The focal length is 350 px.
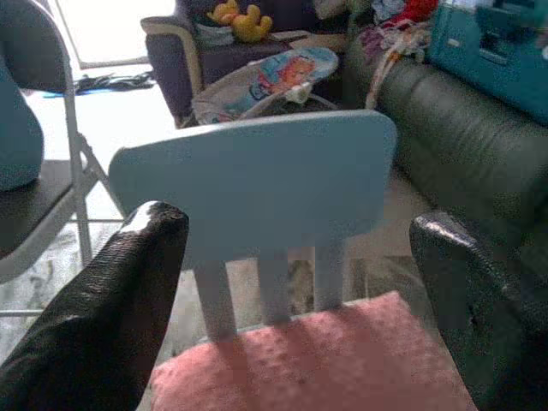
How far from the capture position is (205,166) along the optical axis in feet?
1.339

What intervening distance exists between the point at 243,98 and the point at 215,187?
117.2 centimetres

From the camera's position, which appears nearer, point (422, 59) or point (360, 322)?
point (360, 322)

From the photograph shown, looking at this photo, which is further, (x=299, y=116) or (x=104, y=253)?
(x=299, y=116)

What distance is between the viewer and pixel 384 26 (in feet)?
4.565

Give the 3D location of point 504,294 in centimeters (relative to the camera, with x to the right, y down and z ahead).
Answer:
(4.2, 1.7, 6.5)

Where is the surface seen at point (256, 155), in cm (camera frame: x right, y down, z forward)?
(-2.4, -5.9, 41.8)

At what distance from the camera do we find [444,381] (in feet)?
1.497

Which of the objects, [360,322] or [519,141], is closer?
[360,322]

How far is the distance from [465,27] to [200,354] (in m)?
1.087

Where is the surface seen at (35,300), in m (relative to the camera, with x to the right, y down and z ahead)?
(-0.709, 0.283, 1.020)

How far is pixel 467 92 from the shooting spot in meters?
0.986

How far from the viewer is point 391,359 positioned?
1.566 ft

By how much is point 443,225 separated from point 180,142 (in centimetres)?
34.3

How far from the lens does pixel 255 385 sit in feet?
1.439

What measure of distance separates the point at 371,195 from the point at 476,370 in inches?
16.57

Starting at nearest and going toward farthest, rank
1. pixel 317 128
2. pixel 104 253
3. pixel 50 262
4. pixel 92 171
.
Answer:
pixel 104 253 → pixel 317 128 → pixel 92 171 → pixel 50 262

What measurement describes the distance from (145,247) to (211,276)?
1.408ft

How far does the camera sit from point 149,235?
7.8 cm

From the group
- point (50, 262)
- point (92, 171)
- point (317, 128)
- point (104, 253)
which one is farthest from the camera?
point (50, 262)

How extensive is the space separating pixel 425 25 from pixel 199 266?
3.997 feet

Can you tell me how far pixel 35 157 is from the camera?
72.1 cm

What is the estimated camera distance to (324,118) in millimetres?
421
